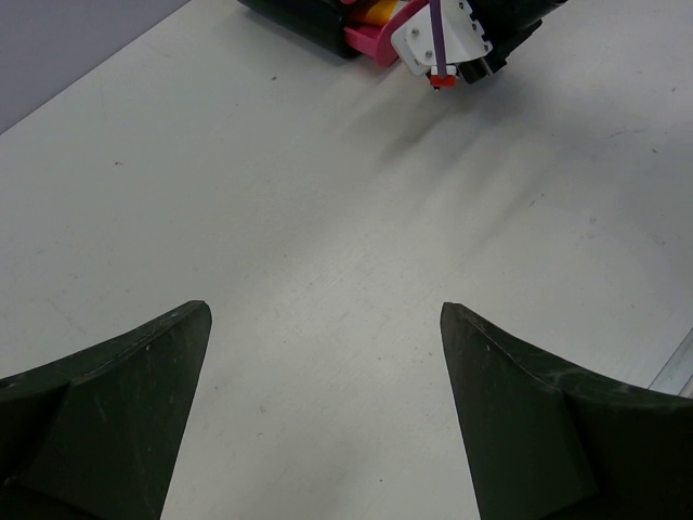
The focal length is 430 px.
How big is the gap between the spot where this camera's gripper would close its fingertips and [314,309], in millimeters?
229

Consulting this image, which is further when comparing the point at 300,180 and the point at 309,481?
the point at 300,180

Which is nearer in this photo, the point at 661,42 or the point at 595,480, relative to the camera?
the point at 595,480

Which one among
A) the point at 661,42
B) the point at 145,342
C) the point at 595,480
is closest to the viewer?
the point at 595,480

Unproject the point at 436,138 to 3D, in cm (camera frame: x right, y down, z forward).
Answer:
(10.1, -13.0, 43.6)

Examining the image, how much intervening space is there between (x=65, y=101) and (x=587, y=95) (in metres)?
0.62

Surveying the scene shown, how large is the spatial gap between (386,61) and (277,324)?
1.021 ft

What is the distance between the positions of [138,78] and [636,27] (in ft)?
1.93

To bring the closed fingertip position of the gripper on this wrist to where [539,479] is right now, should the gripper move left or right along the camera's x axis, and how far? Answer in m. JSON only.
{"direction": "right", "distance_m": 0.041}

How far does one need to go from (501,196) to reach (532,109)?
11.3cm

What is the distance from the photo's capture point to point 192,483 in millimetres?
331

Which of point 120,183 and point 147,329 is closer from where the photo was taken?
point 147,329

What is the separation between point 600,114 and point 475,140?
0.413ft

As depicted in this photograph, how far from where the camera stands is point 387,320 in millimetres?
364

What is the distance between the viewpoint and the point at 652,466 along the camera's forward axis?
2.07 inches

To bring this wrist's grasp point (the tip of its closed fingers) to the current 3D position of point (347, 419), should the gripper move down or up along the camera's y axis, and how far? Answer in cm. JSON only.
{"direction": "down", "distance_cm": 10.6}

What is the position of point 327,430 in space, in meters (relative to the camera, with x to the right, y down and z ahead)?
(-0.008, 0.131, 0.333)

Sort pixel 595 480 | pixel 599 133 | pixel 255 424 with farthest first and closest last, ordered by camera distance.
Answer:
1. pixel 599 133
2. pixel 255 424
3. pixel 595 480

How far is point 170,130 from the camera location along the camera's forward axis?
0.49m

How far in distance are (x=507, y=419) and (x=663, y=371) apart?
312 mm

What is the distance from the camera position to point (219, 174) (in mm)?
455

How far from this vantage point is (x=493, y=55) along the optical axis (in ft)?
1.21

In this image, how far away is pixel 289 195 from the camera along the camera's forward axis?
0.43 metres

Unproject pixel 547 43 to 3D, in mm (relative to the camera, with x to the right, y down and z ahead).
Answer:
(233, -246, 469)

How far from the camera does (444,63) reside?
13.29 inches

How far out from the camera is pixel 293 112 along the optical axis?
0.48 m

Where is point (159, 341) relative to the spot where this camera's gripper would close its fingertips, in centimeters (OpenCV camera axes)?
(-4.2, 0.4, -3.8)
